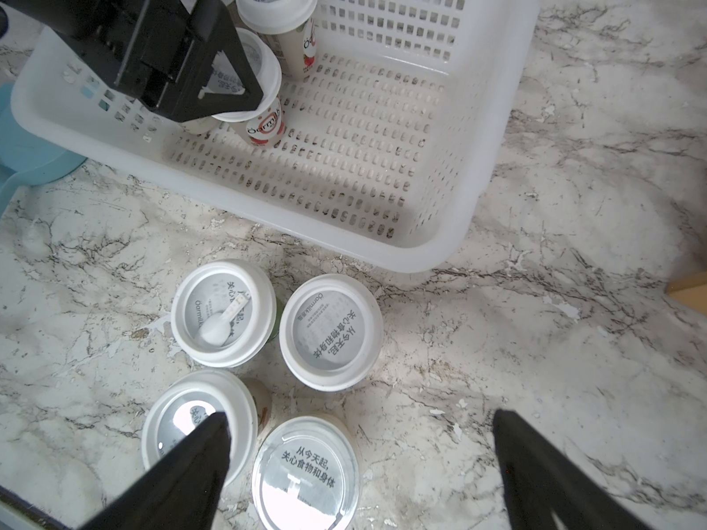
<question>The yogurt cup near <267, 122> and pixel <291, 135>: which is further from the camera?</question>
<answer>Pixel <291, 135>.</answer>
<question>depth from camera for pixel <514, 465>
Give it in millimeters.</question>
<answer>88 millimeters.</answer>
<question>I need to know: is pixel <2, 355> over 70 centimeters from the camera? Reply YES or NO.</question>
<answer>NO.</answer>
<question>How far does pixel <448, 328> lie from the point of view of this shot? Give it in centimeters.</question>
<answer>26.2 centimeters.</answer>
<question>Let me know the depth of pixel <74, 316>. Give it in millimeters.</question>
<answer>292 millimeters.</answer>
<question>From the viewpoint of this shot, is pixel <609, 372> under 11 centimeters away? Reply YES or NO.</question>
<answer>NO.</answer>
